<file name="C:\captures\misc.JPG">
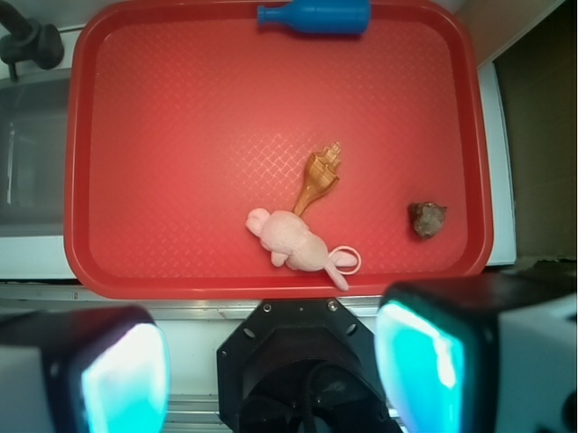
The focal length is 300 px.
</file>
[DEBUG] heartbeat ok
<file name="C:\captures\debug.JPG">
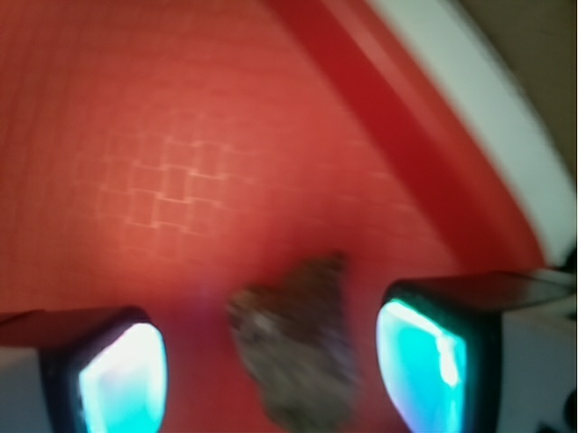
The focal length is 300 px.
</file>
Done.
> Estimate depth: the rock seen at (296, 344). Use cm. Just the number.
5.5
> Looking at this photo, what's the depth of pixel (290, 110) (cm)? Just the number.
8.6
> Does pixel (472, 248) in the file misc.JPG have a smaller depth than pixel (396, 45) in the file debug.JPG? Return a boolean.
False
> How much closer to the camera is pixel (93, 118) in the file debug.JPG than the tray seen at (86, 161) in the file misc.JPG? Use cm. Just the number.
19.9
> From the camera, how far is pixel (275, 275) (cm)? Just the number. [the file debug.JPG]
8.5
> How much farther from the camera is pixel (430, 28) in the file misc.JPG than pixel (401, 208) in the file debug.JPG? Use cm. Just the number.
21.0
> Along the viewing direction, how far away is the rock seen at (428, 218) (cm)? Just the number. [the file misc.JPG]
26.1
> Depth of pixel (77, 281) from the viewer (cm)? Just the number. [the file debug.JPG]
8.1
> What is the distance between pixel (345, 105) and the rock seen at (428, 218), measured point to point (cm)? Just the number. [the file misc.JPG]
13.4
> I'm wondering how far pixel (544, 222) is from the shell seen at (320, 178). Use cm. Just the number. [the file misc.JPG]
22.4
